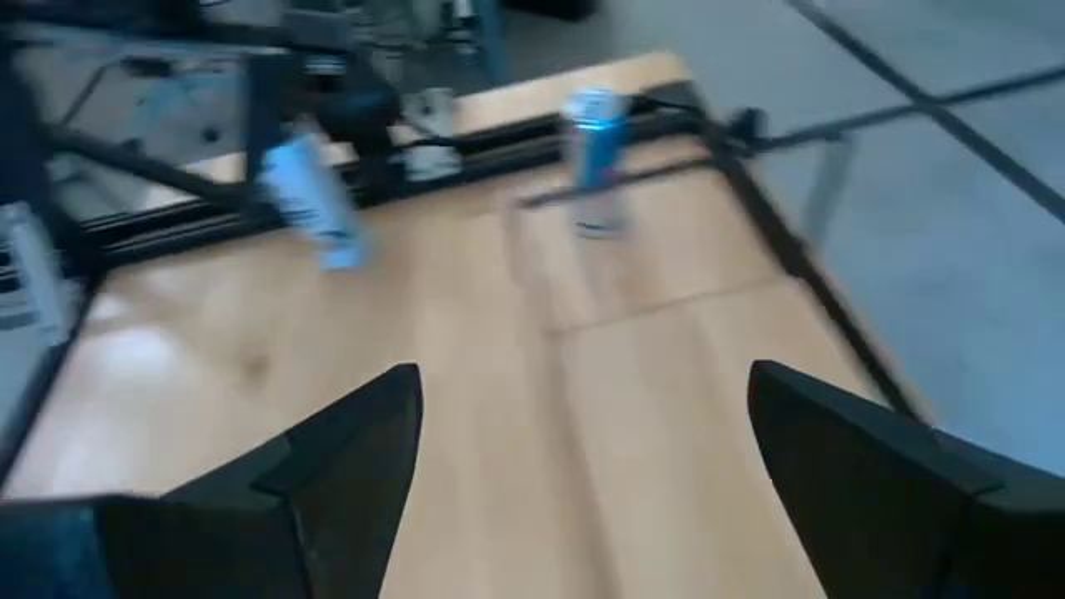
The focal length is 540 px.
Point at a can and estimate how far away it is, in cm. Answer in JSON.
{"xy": [596, 107], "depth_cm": 45.4}
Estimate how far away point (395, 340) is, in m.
0.504
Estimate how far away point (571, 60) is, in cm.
228.5
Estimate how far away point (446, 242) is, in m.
0.577
